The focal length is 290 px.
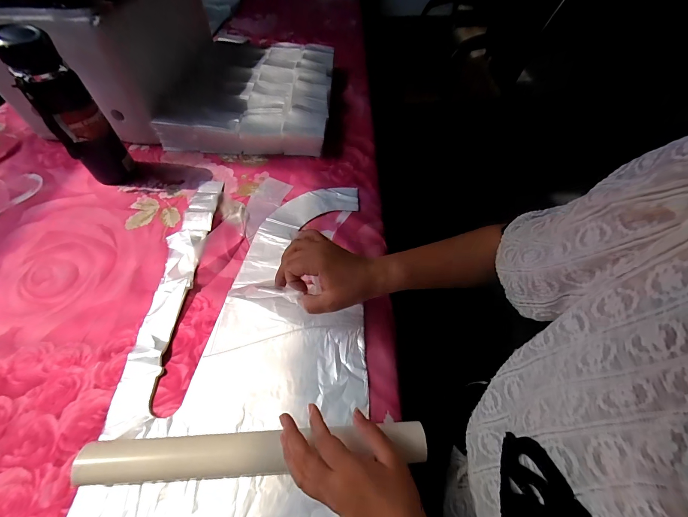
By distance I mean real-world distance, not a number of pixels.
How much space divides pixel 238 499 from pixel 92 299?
0.345 metres

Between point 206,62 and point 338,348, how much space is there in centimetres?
71.2

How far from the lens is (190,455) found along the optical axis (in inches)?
12.02

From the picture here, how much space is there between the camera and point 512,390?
28.5 cm

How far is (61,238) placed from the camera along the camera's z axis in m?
0.483

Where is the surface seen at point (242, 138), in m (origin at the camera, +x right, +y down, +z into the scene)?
(-0.208, -0.245, 0.598)

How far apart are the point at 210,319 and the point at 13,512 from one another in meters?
0.253

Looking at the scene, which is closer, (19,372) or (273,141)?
(19,372)

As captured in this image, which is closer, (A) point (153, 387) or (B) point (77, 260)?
(A) point (153, 387)

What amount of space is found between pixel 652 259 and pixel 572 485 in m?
0.156

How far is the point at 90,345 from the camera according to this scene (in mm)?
393

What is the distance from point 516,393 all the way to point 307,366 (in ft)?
0.791

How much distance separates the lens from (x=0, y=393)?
0.355 meters

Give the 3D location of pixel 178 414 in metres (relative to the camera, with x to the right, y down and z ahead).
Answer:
(-0.200, 0.187, 0.352)

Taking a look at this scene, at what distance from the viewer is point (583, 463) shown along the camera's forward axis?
18.7 centimetres

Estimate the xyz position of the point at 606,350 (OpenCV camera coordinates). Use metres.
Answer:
(0.177, 0.062, 0.197)

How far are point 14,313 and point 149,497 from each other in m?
0.331

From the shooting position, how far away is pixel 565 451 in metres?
0.196

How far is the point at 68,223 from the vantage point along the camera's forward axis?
49.6cm

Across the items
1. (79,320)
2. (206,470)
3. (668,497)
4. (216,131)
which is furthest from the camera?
(216,131)

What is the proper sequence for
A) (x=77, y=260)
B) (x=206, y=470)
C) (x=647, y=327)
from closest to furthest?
(x=647, y=327) < (x=206, y=470) < (x=77, y=260)

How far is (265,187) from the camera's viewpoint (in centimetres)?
58.2

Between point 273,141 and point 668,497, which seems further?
point 273,141
